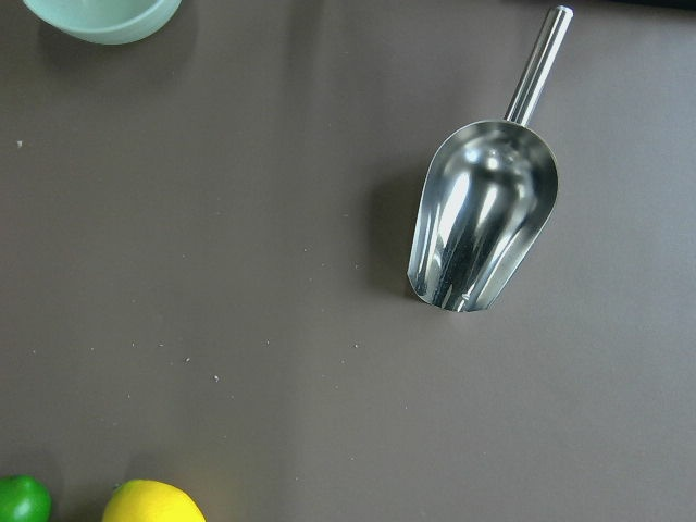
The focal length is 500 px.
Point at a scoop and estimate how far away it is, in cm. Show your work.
Location: (492, 179)
Opposite edges: (444, 142), (555, 170)
Size in pixels = sqrt((555 - 444)^2 + (170 - 142)^2) = 114 px
True size: about 8.6 cm
Depth = focal length * true size / size in pixels = 500 * 8.6 / 114 = 37.7 cm
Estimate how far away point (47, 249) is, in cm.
41.0
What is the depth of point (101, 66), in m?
0.427
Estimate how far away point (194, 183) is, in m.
0.417
